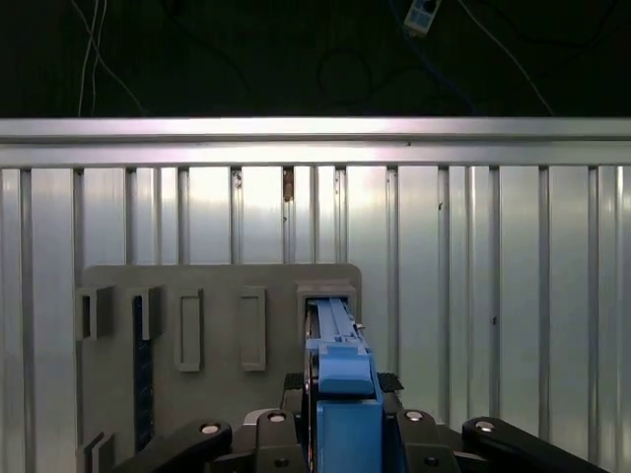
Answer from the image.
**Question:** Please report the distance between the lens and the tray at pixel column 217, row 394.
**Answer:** Around 0.289 metres

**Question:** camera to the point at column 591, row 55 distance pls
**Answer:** Around 1.123 metres

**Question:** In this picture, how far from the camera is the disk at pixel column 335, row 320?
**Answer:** Around 0.186 metres

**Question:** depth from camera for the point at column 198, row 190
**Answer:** Around 0.297 metres

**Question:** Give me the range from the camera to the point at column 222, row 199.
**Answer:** Around 0.298 metres

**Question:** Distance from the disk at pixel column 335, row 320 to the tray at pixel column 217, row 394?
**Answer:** Around 0.152 metres

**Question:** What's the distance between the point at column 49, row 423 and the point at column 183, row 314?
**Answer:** Around 0.139 metres

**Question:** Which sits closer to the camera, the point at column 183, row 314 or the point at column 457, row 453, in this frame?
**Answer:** The point at column 457, row 453

